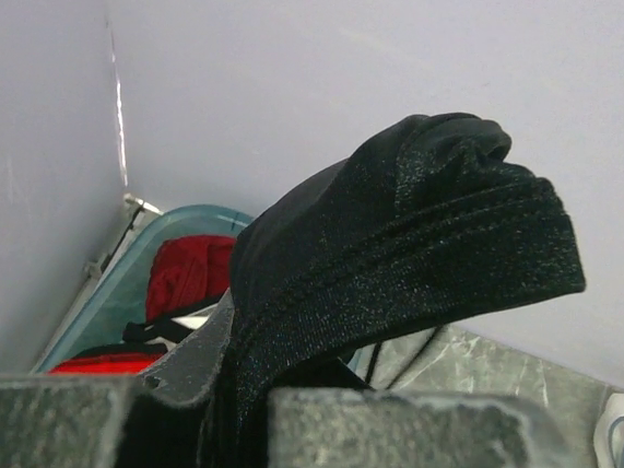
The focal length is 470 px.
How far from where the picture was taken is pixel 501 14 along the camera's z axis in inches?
12.16

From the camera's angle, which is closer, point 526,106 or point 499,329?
point 526,106

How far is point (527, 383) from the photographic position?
589 millimetres

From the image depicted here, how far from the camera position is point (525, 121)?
36.4cm

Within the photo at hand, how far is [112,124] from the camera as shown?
0.463 metres

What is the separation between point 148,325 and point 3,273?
0.128 meters

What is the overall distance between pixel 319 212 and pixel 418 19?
0.281 metres

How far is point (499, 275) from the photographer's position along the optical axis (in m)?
0.073

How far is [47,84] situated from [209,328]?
0.313 meters

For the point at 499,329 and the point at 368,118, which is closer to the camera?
the point at 368,118

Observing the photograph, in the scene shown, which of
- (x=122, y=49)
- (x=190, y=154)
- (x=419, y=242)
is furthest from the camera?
(x=190, y=154)

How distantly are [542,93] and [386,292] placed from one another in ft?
1.072

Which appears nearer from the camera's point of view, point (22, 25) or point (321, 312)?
point (321, 312)

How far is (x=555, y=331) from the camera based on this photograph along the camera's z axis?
565 millimetres

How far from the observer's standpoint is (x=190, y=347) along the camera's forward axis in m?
0.093

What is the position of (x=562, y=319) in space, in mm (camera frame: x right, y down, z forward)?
(281, 97, 544)

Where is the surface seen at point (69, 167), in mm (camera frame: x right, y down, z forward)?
(-216, -59, 406)

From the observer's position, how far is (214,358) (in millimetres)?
87

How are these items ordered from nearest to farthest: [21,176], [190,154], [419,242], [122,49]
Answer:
[419,242], [21,176], [122,49], [190,154]

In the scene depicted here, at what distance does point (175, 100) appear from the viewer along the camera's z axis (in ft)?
1.438

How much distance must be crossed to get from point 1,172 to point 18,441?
13.75 inches

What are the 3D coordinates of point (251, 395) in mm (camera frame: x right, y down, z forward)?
(-9, 24, 70)

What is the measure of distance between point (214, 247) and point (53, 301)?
0.567 ft
